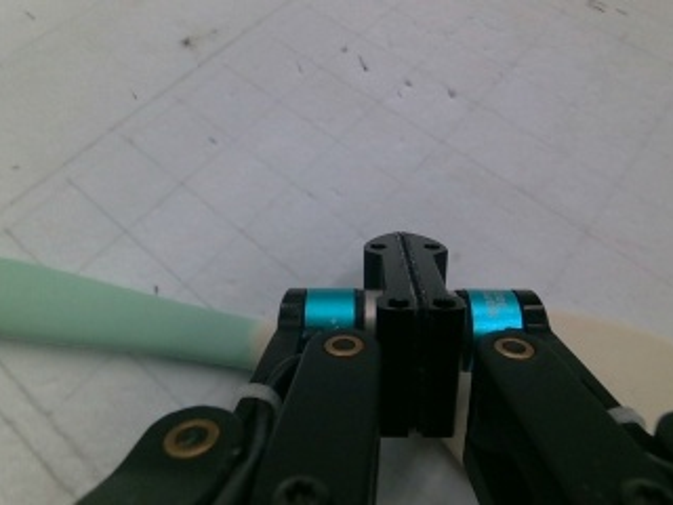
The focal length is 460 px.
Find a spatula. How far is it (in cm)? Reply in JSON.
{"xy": [70, 306], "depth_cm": 9.2}
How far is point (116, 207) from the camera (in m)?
0.123
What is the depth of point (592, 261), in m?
0.119
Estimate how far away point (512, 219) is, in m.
0.125
